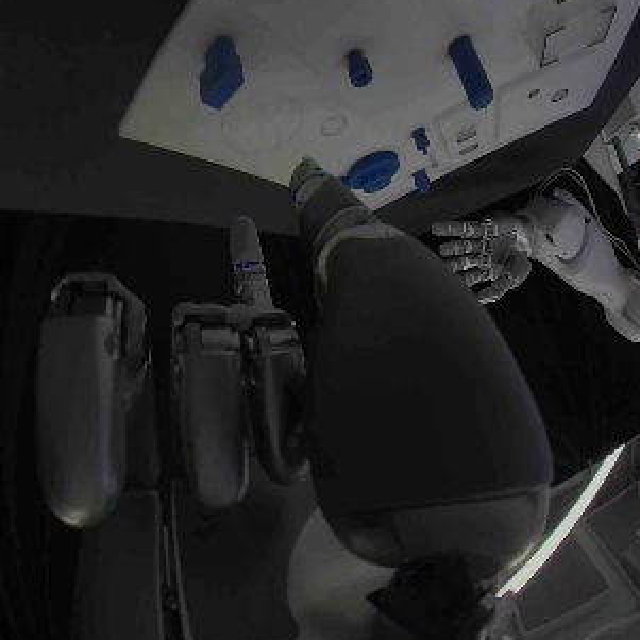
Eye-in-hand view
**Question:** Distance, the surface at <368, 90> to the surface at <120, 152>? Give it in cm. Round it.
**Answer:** 18cm

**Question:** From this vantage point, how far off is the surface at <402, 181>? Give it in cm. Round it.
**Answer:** 37cm

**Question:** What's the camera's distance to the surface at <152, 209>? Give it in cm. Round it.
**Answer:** 25cm

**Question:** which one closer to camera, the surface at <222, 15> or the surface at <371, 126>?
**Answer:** the surface at <222, 15>

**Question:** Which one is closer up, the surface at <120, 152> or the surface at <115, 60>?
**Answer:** the surface at <115, 60>

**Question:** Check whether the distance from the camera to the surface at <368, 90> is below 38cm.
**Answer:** yep

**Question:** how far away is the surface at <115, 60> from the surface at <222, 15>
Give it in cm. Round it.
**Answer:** 6cm

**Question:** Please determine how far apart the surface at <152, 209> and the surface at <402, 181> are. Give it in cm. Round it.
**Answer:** 32cm

